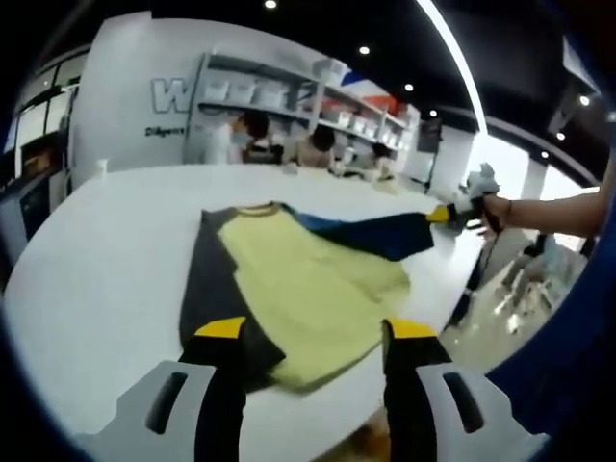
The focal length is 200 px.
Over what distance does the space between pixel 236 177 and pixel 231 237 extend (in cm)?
54.2

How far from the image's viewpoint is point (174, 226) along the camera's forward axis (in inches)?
14.44

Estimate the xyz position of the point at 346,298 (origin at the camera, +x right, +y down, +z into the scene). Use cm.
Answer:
(4.9, 10.0, 28.9)

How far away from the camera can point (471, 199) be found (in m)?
0.315

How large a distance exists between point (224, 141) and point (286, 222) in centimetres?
115.1

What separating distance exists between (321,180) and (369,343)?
0.976 m

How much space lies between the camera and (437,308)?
29.4cm

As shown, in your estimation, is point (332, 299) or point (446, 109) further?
point (446, 109)

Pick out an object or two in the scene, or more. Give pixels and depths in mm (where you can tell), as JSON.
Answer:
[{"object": "blue sleeve", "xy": [380, 234], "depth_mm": 411}, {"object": "white table", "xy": [106, 260]}]

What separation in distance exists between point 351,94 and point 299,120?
91.5 centimetres

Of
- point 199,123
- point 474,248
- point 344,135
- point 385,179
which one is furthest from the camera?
point 344,135

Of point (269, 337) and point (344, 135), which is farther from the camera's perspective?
point (344, 135)

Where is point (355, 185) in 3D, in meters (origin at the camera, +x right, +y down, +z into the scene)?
(0.257, -0.275, 1.194)

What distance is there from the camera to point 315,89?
8.413 ft

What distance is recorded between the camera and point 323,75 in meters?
2.212

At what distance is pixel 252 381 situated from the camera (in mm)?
151

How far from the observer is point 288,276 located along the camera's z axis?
0.310 metres

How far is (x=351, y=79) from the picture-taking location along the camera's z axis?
10.183 ft
